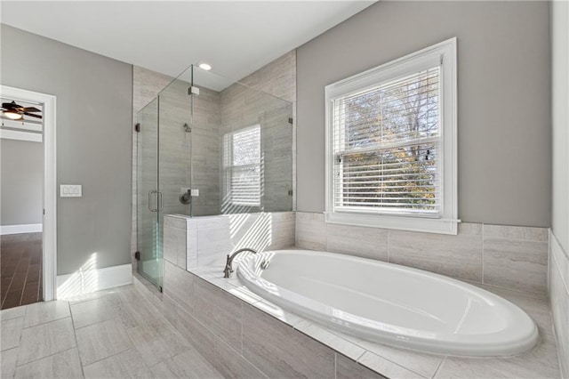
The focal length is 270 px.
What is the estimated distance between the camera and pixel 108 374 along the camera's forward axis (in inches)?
60.6

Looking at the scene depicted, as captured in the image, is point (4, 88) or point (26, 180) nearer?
point (4, 88)

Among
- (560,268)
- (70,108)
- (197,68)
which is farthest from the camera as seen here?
(70,108)

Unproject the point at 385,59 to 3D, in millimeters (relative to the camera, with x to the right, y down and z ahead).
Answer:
(795, -1026, 2090)

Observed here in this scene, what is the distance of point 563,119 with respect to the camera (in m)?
1.01

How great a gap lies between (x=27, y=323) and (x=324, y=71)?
10.9ft

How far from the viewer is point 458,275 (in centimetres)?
171

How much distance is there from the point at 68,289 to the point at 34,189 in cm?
601

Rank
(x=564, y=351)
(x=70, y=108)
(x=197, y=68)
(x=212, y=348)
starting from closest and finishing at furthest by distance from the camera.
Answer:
(x=564, y=351), (x=212, y=348), (x=197, y=68), (x=70, y=108)

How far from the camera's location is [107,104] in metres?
2.96

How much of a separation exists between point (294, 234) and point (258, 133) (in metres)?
1.13

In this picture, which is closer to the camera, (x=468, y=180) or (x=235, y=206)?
(x=468, y=180)

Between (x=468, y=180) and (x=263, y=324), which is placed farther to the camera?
(x=468, y=180)

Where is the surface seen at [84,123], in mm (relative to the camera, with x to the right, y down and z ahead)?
(-2125, -702, 2812)

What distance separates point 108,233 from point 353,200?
2673 millimetres

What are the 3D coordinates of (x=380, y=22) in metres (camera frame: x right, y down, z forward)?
(0.77, -1.34, 2.13)

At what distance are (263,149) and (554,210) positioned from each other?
7.17 ft

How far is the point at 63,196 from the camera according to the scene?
268cm

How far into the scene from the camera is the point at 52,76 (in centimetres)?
265

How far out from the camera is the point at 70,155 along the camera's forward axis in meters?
2.72

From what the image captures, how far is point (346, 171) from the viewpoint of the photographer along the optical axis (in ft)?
7.79

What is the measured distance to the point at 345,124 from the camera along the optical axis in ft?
7.82

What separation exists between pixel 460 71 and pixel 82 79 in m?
3.48
